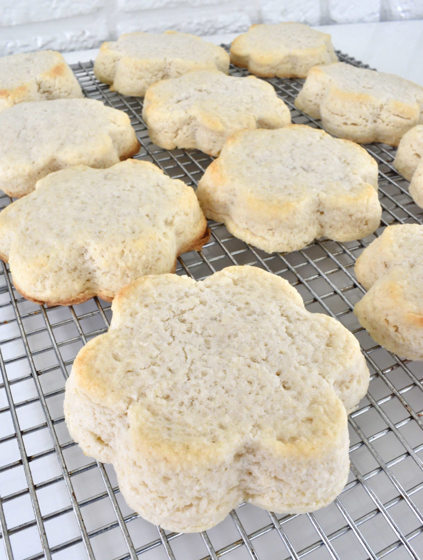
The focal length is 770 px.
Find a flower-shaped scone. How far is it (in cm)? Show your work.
Location: (216, 399)
Opposite edges: (66, 392), (355, 403)
Size in pixels = √((355 - 66)² + (403 - 392)²) = 289 px
Physical size ≈ 8.0 cm
Distance = focal length × physical size / size in pixels = 770 × 8.0 / 289 = 21.3 cm
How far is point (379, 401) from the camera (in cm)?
23.3
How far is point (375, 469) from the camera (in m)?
0.217
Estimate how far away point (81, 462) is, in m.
0.223
